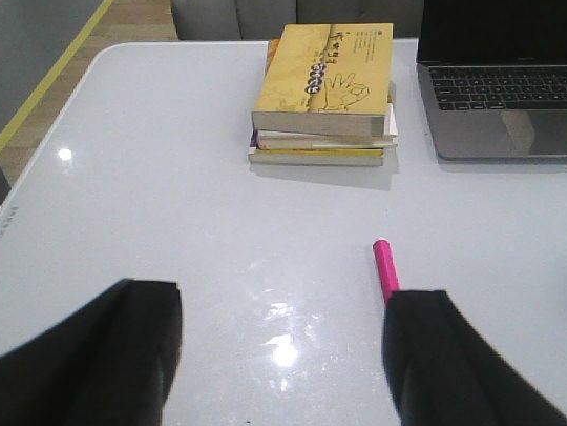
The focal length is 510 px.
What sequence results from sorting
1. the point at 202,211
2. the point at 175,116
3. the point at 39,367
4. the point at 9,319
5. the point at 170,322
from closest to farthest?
the point at 39,367
the point at 170,322
the point at 9,319
the point at 202,211
the point at 175,116

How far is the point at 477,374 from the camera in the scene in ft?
0.276

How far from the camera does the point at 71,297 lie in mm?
474

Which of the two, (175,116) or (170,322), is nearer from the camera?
(170,322)

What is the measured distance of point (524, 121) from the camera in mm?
611

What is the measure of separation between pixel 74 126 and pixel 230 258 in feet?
1.031

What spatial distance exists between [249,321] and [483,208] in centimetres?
26.6

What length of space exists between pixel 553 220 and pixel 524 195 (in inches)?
1.60

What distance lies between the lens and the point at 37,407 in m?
0.069

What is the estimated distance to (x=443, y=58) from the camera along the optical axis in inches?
28.04

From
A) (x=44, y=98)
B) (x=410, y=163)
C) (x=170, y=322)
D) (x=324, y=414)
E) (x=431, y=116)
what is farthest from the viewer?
(x=44, y=98)

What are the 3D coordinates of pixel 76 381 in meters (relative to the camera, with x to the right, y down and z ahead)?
(-0.032, 0.026, 0.080)

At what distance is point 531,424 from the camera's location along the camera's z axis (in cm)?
7.4

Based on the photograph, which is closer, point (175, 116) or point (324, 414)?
point (324, 414)

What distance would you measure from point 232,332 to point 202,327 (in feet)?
0.089

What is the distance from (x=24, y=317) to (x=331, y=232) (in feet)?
0.948

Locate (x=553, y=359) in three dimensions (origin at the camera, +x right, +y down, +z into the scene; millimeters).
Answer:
(212, 114, 408)

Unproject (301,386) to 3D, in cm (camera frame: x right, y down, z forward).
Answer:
(1.4, 13.4, 40.2)

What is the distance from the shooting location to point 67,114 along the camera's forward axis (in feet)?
2.245

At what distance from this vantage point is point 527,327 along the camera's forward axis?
1.406 feet

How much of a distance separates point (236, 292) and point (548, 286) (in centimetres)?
27.6

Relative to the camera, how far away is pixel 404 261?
0.484 meters

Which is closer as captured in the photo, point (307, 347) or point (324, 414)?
point (324, 414)
